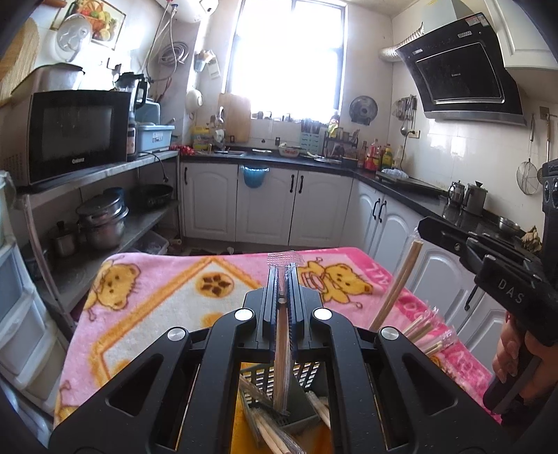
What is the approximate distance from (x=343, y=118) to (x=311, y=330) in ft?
6.933

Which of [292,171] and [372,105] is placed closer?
[292,171]

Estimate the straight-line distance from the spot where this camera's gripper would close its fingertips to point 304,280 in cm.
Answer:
41.3

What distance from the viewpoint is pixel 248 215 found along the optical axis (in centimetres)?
154.9

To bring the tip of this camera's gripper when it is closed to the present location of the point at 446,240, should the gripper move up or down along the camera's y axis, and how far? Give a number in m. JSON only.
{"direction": "up", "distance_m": 0.022}

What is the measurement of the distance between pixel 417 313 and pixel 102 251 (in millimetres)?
1125

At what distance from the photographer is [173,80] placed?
51.75 inches

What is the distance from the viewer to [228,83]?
5.714 feet

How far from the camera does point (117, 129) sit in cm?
52.4

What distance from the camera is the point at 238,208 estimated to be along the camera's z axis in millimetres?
1522

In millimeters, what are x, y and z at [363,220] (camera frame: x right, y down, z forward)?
(545, -15, 1315)

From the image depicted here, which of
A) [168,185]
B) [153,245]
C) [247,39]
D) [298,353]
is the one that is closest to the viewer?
[298,353]

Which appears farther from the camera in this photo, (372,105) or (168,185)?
(372,105)

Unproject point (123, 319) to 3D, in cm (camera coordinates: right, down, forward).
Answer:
(-30.6, 18.9, 31.1)

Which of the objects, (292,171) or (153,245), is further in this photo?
(292,171)

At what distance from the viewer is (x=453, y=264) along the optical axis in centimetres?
55.7

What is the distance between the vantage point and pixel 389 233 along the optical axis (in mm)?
1015

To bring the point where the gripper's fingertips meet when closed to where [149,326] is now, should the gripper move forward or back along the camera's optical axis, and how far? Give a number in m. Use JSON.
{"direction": "forward", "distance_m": 0.185}

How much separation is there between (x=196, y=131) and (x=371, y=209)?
1569mm

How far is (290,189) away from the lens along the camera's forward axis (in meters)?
1.489

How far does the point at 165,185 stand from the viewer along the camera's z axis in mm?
1378

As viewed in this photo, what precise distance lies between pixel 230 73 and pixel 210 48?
0.355 m

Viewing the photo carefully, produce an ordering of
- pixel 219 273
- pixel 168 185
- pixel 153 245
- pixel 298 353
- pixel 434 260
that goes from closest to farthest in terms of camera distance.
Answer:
pixel 298 353, pixel 219 273, pixel 434 260, pixel 153 245, pixel 168 185

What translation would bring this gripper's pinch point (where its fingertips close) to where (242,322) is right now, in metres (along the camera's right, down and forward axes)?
(-0.013, 0.003, -0.056)

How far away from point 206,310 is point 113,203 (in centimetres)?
66.8

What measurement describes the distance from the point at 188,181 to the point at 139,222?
0.524 meters

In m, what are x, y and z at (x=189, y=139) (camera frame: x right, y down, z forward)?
(-0.799, -0.749, 1.722)
